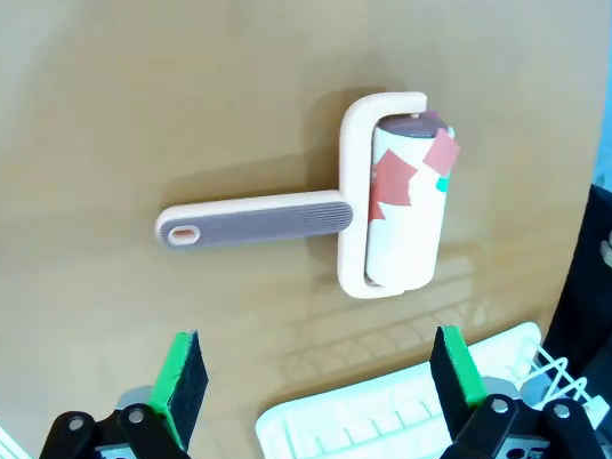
est. distance the spot at pixel x=187, y=309 to the spot at pixel x=32, y=323 (cm): 12
the drum located at x=407, y=208 depth value (cm): 22
camera-to-spot at pixel x=542, y=306 distance (cm): 39
the spot at pixel x=355, y=433 → the drum located at x=407, y=208 length (cm): 26
camera range to the spot at pixel x=187, y=309 (cm): 27
dist the spot at pixel x=542, y=306 to the spot at pixel x=21, y=332 (cm): 49
est. distance the spot at pixel x=304, y=283 to the spot at pixel x=363, y=168 (cm): 10
